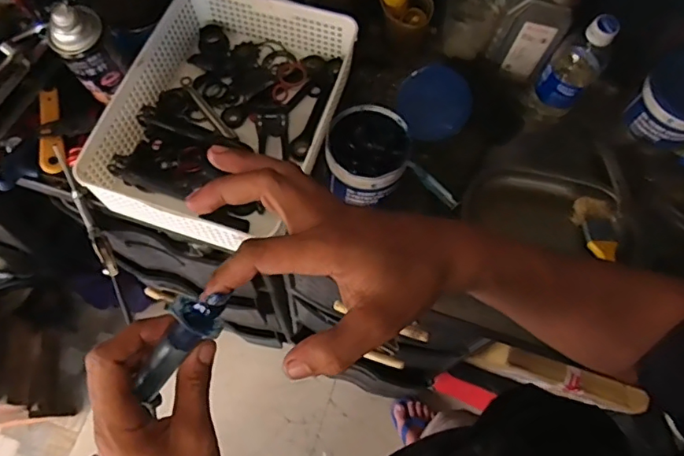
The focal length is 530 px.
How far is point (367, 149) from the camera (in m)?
0.612
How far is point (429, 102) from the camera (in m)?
0.708
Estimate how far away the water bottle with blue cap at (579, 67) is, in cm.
66.9
